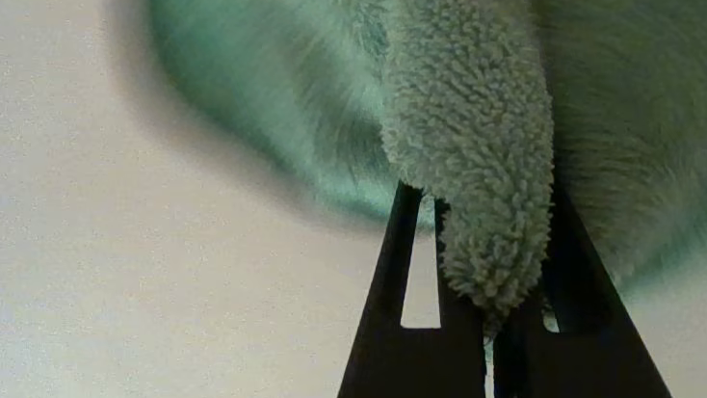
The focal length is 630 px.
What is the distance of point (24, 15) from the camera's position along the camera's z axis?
204 mm

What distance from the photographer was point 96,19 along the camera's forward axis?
19.4cm

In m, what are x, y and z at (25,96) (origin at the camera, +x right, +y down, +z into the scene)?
(-0.105, -0.033, 0.211)

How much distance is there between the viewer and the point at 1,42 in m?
0.210

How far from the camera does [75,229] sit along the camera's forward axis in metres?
0.227

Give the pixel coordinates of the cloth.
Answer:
[474, 129]

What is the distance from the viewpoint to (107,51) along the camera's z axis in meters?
0.196

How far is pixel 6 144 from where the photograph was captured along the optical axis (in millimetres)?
219

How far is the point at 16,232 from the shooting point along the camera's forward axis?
234mm

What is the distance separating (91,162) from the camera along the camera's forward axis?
21.3 cm
